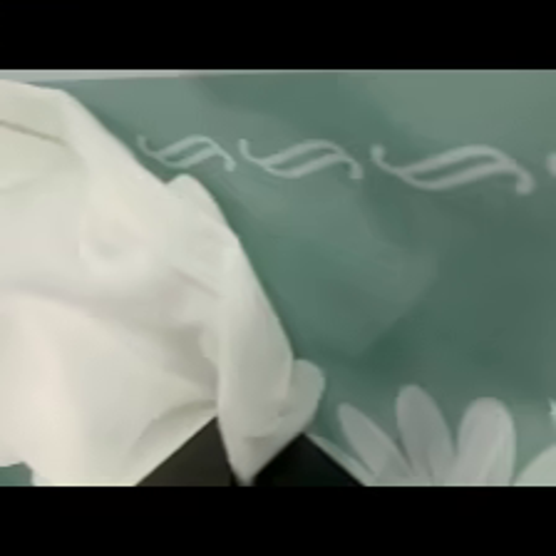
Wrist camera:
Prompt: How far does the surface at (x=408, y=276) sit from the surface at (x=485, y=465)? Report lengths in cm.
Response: 5.7

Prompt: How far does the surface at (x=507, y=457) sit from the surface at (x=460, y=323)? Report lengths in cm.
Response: 4.0

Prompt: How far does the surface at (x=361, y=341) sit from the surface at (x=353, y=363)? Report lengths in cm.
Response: 0.8

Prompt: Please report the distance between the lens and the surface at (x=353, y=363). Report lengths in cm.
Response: 16.6

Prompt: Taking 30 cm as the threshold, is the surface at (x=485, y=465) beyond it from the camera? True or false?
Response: false

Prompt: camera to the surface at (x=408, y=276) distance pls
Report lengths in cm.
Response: 14.7

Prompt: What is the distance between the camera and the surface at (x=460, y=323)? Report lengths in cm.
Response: 14.3

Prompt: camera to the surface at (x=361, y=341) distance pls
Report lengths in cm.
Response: 16.2

